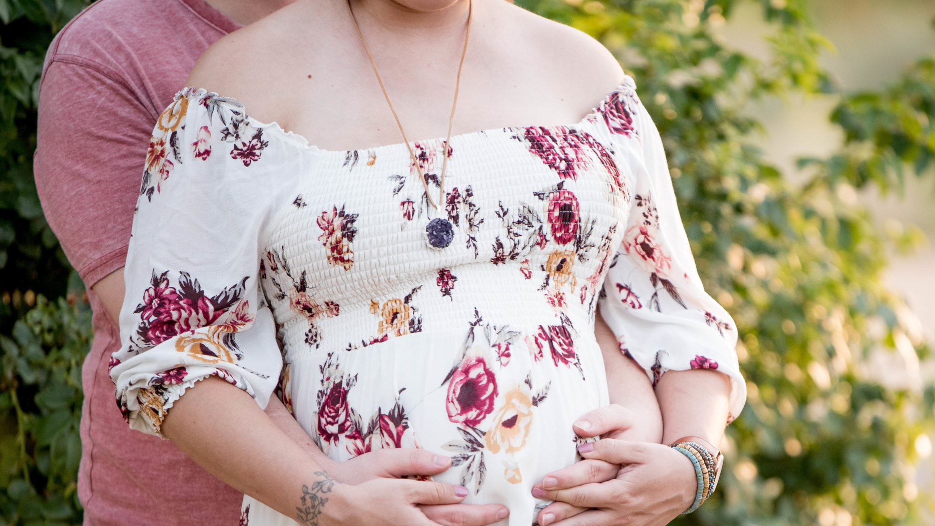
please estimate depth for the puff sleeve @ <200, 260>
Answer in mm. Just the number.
1163
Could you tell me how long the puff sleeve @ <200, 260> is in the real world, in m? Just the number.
0.284
